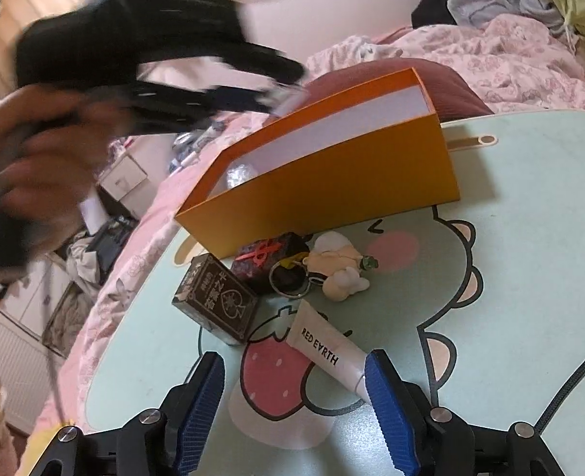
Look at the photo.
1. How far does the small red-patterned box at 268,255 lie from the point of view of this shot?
I'd estimate 20.6 centimetres.
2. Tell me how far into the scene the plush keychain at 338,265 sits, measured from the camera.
About 16.7 centimetres.
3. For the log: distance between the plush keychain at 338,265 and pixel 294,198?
The distance is about 6.9 centimetres.
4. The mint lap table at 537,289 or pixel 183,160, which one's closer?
The mint lap table at 537,289, by the look of it.
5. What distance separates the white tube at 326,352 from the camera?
Depth: 14.5 centimetres.
